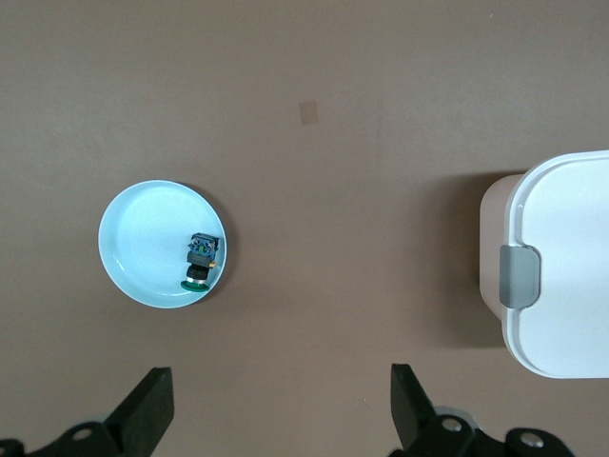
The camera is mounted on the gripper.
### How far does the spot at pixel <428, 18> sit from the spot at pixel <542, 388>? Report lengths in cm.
roughly 55cm

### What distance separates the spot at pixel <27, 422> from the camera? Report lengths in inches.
roughly 23in

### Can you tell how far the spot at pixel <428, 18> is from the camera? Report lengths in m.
roughly 0.48m

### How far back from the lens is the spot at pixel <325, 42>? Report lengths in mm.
roughly 485mm

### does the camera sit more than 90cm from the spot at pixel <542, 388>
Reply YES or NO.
NO

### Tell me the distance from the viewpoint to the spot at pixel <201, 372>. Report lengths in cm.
roughly 57cm

